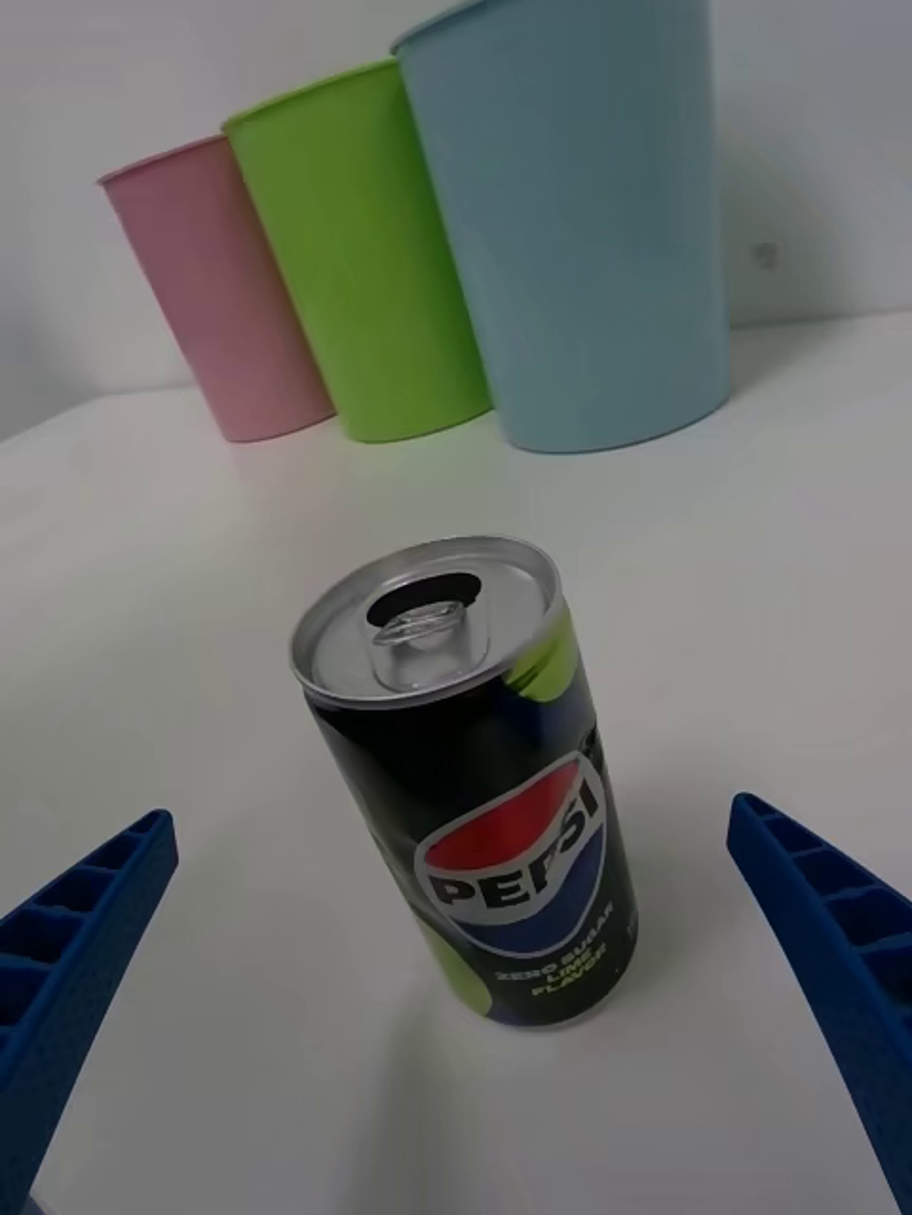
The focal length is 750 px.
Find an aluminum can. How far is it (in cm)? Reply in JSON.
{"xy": [470, 767], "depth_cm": 12.5}
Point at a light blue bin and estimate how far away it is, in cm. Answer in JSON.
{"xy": [569, 221], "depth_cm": 36.7}
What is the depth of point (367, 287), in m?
0.486
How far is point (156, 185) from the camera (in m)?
0.541
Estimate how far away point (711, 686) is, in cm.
24.8
